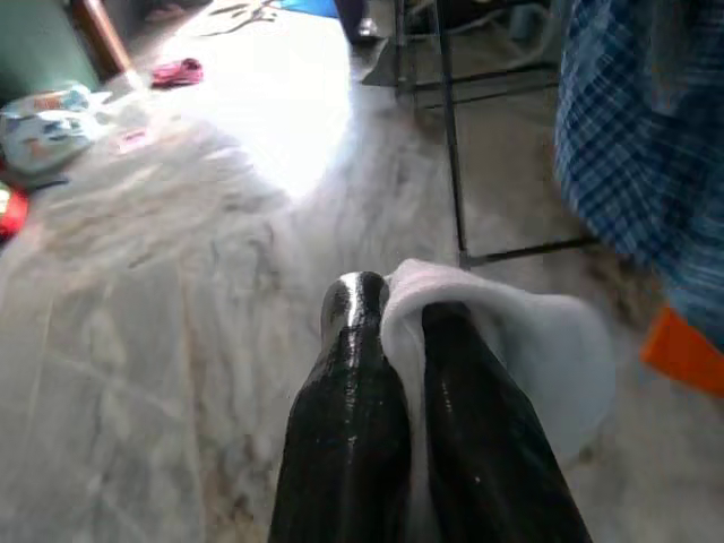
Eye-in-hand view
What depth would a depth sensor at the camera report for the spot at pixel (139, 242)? 113.5 cm
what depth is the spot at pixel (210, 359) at 88.2 cm
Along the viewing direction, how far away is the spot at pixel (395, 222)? 106.9 cm
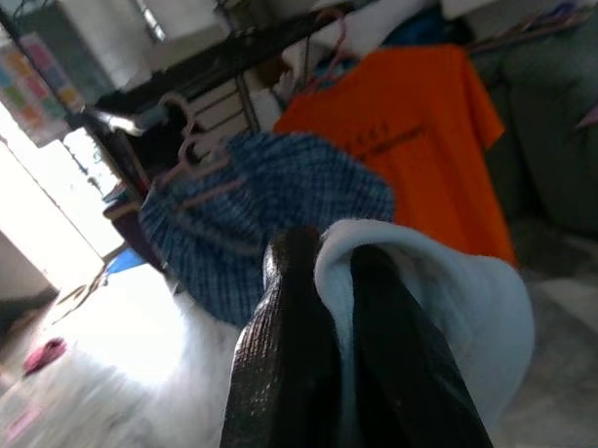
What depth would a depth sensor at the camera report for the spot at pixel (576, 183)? 97.7 cm
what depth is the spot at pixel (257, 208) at 69.5 cm
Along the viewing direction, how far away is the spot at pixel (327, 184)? 64.4 cm
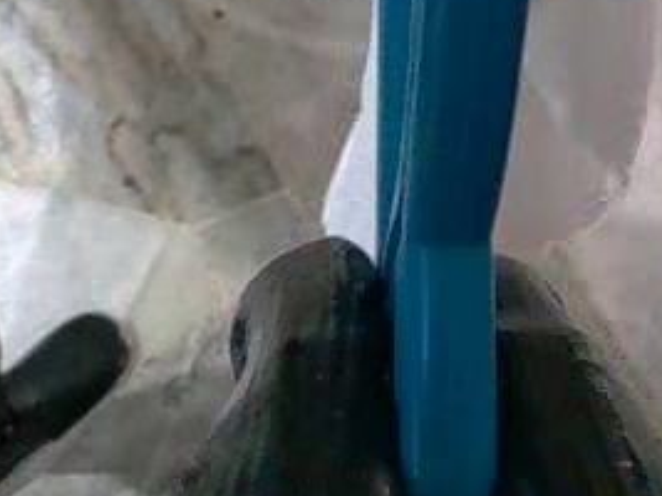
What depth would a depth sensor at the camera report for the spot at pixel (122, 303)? 79.9 cm
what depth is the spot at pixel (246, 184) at 82.6 cm
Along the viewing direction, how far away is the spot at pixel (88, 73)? 87.6 cm
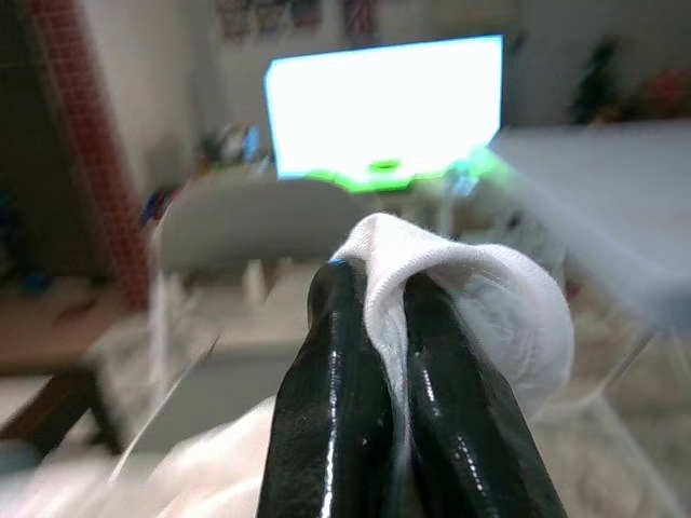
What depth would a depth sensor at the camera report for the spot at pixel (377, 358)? 6.3 cm
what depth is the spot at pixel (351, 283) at 7.7 cm
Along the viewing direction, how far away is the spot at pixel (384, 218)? 9.7 cm
